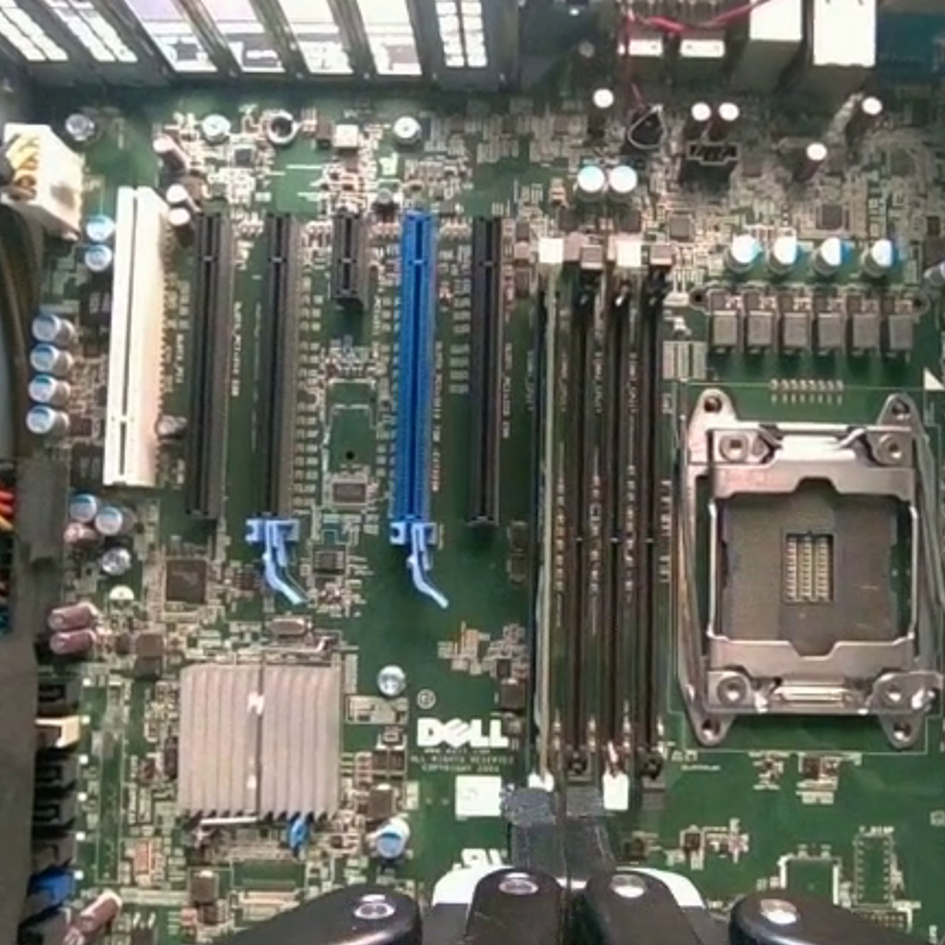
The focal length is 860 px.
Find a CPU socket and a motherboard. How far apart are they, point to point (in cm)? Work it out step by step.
CPU socket: pixel (801, 589), depth ≈ 25.3 cm
Motherboard: pixel (596, 436), depth ≈ 25.6 cm
Difference across the image ≈ 7.5 cm
Depth difference = 25.6 - 25.3 = 0.3 cm
Straight-line distance = √(difference across the image² + depth difference²) = √(7.5² + 0.3²) = 7.5 cm
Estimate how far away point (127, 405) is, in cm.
24.6
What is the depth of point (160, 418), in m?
0.247
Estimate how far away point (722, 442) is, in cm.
25.0
